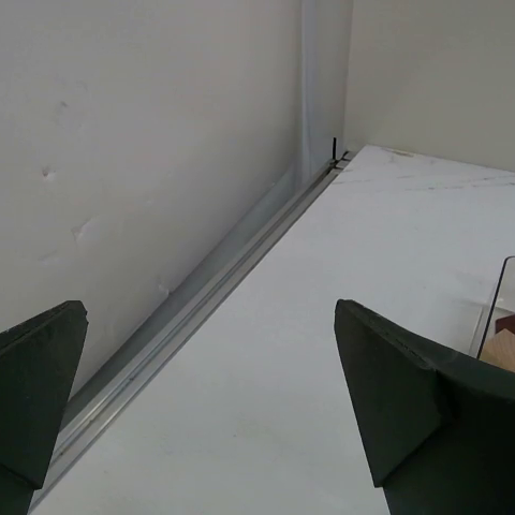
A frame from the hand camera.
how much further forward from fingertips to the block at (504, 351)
I'd say 0.063m.
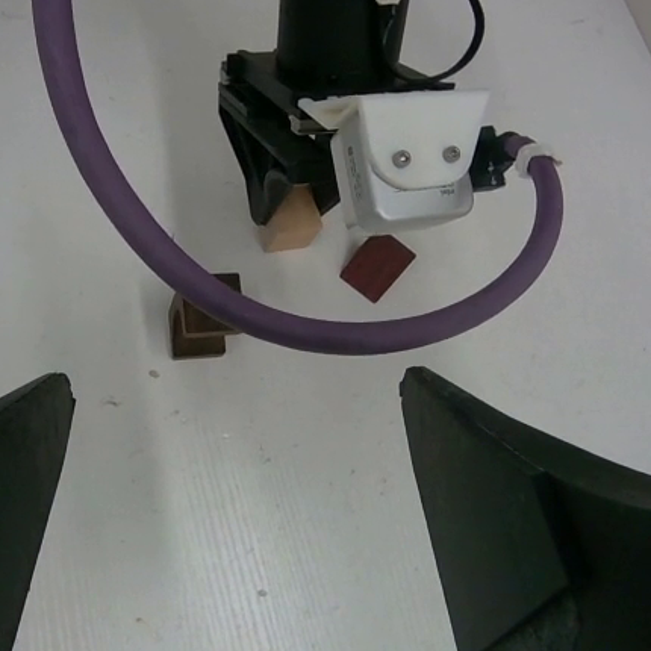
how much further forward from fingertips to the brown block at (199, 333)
I'd say 0.095m.
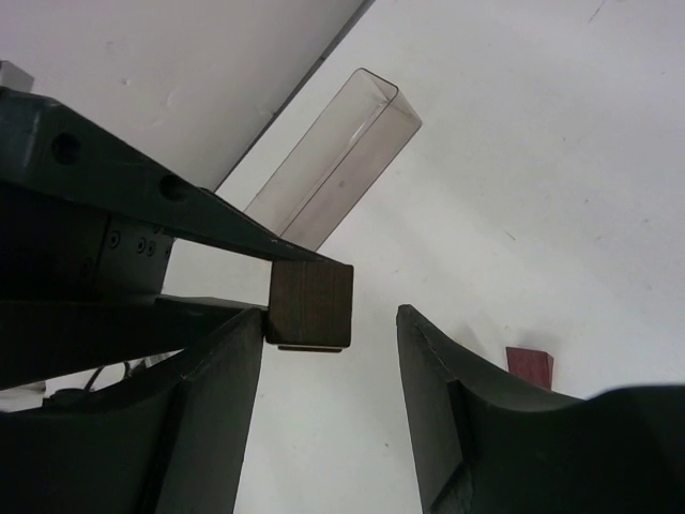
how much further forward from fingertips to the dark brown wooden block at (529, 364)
I'd say 0.060m.
